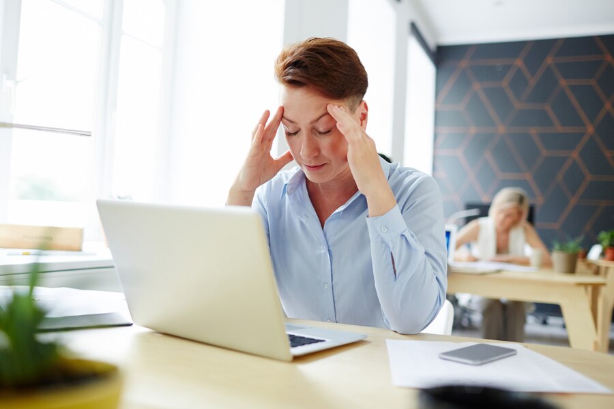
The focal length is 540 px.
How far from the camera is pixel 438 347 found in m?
0.89

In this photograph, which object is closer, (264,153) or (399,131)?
(264,153)

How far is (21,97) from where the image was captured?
91.6 inches

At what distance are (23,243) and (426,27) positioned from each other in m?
5.43

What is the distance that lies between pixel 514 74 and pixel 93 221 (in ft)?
17.8

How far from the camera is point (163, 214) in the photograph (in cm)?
80

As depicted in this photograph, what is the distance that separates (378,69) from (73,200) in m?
3.14

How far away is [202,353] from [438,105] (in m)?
6.46

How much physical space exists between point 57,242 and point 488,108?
5.66 meters

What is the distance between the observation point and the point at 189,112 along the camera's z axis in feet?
10.2

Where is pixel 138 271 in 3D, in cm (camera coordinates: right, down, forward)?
(-28, 11, 90)

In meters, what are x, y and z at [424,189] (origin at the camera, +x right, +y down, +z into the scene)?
(0.29, -0.04, 1.34)

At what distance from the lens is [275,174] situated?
1.57m

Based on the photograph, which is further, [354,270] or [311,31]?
[311,31]

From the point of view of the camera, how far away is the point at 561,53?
630 centimetres

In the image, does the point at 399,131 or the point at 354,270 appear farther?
the point at 399,131

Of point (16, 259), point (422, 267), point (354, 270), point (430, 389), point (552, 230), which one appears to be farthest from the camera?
point (552, 230)

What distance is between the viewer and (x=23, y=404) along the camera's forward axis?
1.15 feet

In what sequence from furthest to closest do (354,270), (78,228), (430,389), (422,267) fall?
(78,228), (354,270), (422,267), (430,389)

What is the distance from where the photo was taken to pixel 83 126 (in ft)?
8.70

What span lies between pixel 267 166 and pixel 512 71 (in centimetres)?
575

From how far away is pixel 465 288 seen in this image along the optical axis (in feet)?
9.98

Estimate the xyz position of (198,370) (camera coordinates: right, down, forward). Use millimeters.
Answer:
(-145, 221, 724)
